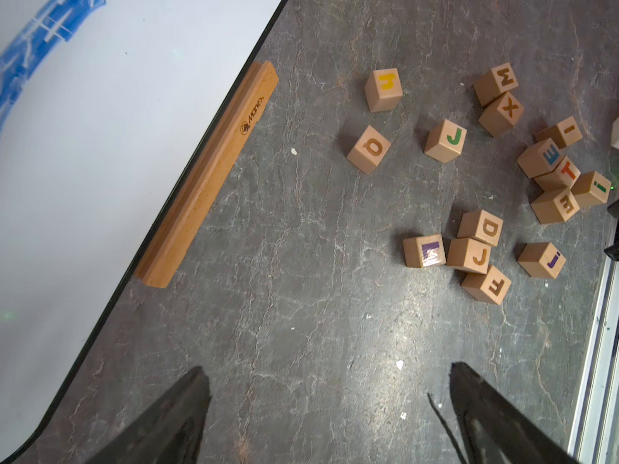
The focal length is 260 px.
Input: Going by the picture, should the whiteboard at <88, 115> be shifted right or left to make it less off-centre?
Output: right
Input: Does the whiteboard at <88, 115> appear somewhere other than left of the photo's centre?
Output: no
